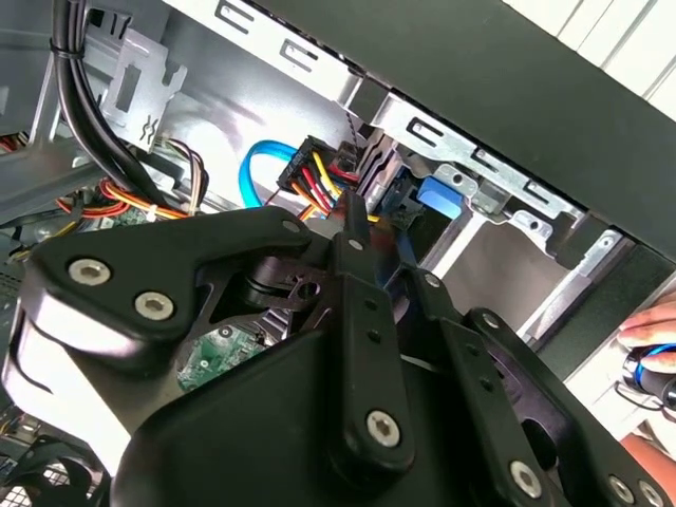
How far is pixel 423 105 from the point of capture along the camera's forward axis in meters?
0.13

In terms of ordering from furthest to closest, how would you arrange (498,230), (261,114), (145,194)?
(261,114), (498,230), (145,194)

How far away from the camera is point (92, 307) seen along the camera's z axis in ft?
0.21

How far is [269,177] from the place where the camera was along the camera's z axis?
318mm

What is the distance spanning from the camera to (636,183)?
137 mm

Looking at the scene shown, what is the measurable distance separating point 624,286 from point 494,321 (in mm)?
69

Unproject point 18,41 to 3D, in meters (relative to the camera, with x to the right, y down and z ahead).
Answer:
(-0.171, -0.113, 0.223)

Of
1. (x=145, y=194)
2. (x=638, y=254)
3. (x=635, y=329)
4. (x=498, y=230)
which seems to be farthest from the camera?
(x=635, y=329)

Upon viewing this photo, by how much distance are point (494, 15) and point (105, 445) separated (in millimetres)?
140

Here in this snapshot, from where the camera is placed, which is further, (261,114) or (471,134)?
(261,114)

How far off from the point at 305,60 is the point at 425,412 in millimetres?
106

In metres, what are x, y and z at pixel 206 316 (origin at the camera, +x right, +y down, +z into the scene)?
(-0.031, 0.016, 0.101)

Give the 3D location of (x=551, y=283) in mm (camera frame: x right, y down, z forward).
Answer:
(87, 13, 168)

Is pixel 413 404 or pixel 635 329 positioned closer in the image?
pixel 413 404

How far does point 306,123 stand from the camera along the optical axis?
0.989ft

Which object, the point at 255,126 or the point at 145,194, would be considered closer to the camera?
the point at 145,194

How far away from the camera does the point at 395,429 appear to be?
64 millimetres

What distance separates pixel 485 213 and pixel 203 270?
11.4 cm

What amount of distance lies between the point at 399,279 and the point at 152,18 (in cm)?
22.5

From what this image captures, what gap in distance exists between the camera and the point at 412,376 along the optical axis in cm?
8.8

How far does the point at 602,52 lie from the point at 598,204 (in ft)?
0.65

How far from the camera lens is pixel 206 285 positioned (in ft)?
0.30

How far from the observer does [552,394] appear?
0.321 ft
